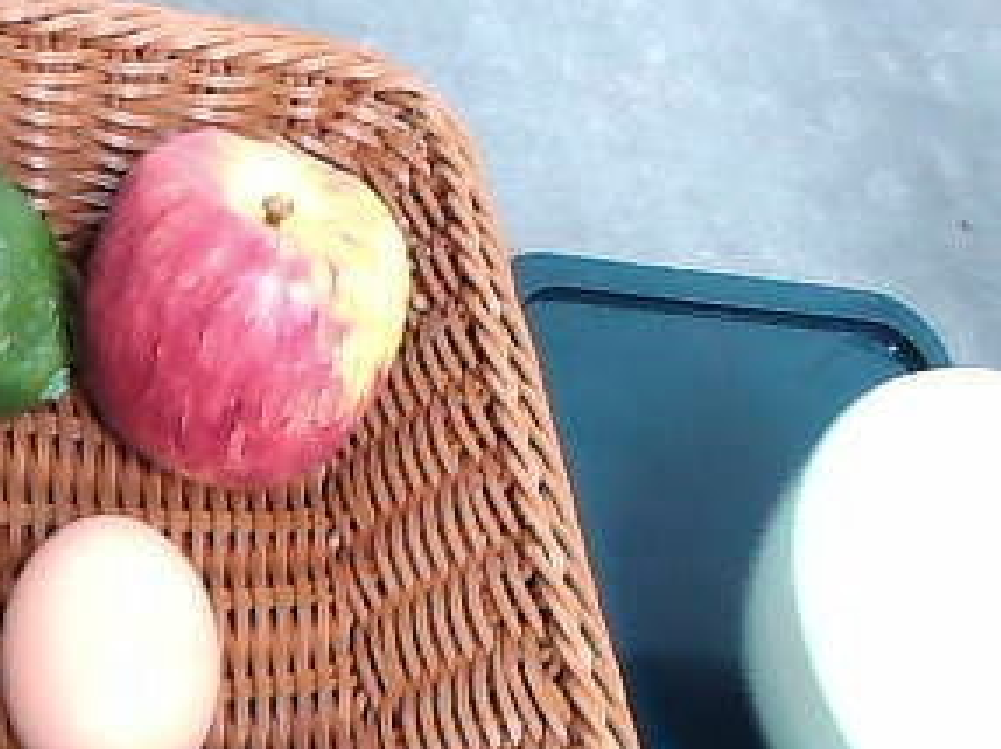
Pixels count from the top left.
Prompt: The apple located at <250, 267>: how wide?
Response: 6.8 cm

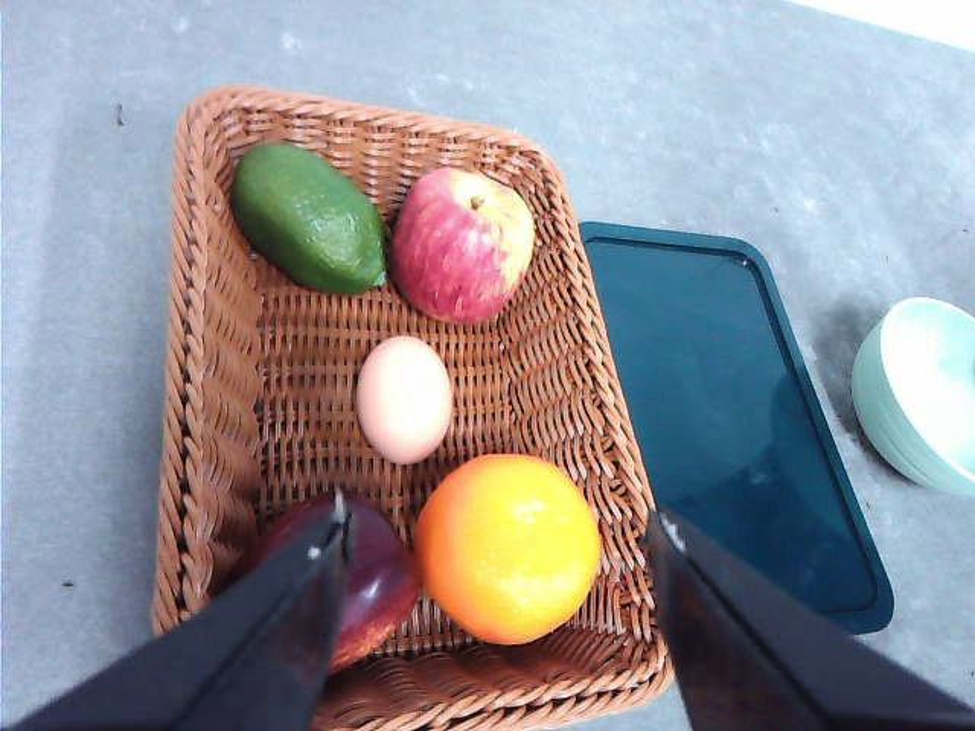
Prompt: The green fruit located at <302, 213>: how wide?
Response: 5.4 cm

